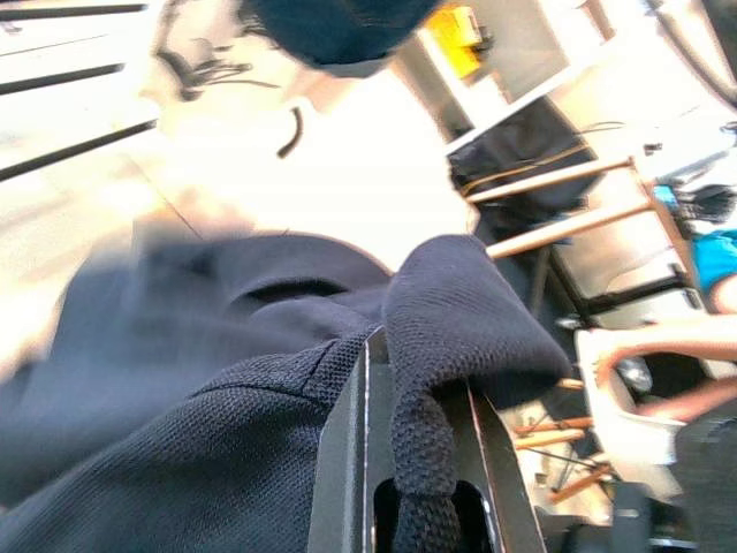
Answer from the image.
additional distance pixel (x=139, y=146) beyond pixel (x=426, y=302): 945 millimetres
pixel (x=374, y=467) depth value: 62 millimetres
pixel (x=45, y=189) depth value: 830 millimetres
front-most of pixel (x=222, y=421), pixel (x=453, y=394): pixel (x=453, y=394)
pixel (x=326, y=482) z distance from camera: 64 millimetres
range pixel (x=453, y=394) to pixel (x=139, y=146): 1133 millimetres
